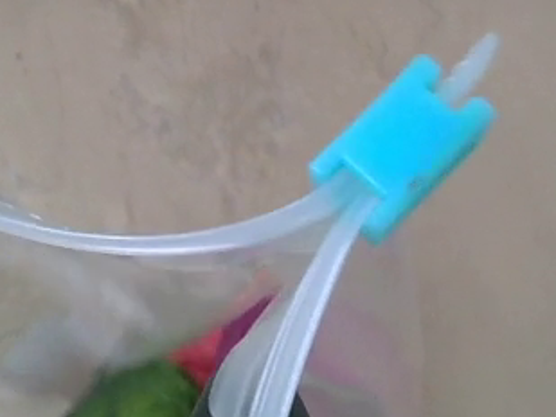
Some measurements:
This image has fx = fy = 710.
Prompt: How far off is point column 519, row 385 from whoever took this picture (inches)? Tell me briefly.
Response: Around 16.7 in.

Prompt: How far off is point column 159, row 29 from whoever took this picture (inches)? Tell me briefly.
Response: Around 20.4 in.

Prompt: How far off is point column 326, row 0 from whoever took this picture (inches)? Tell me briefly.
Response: Around 21.6 in.

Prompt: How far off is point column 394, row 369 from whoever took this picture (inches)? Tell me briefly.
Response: Around 16.6 in.

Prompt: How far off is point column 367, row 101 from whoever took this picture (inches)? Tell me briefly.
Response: Around 20.0 in.

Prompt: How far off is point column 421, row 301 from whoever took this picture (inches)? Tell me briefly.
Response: Around 17.4 in.

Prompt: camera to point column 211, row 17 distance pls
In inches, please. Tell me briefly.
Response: It's about 20.8 in away.

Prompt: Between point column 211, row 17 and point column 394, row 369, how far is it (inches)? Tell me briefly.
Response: approx 11.3 in

